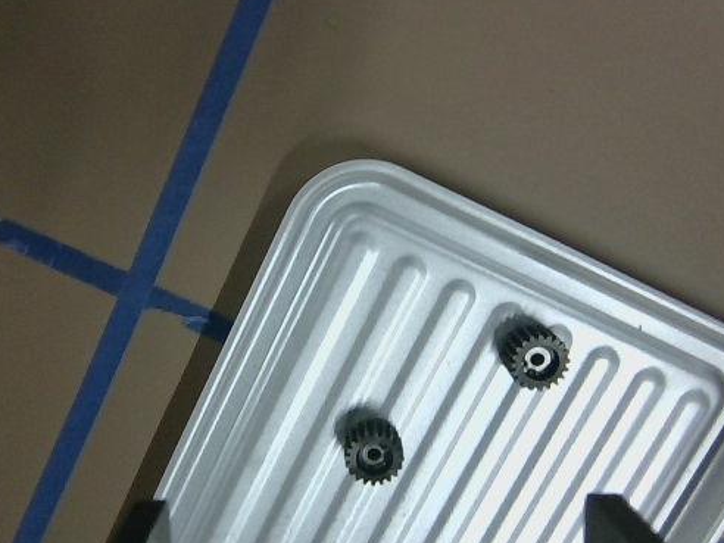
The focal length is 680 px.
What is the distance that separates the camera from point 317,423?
25.6 cm

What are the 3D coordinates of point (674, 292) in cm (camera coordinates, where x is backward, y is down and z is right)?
(-26.0, 0.8, 11.5)

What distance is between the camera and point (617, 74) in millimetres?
241

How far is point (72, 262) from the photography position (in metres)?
0.238

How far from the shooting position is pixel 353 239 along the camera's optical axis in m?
0.243

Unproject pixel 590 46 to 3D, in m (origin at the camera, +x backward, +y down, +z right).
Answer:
(-0.239, -0.077, 0.078)

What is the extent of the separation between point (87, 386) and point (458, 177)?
155mm

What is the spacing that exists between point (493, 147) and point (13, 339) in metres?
0.185

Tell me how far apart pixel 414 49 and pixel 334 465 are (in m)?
0.154

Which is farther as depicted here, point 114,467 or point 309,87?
point 114,467

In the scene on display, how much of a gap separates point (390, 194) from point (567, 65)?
0.246ft

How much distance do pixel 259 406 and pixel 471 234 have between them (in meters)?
0.100

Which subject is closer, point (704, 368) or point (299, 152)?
point (299, 152)

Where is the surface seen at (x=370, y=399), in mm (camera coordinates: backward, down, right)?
(-256, 48, 3)

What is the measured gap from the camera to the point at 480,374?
0.258 meters

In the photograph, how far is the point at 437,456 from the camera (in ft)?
0.864

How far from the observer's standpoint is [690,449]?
10.68 inches

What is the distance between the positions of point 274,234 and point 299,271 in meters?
0.016

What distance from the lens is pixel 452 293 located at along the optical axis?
25.1 centimetres

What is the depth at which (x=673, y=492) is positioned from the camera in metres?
0.274

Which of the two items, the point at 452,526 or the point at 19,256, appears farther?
the point at 452,526
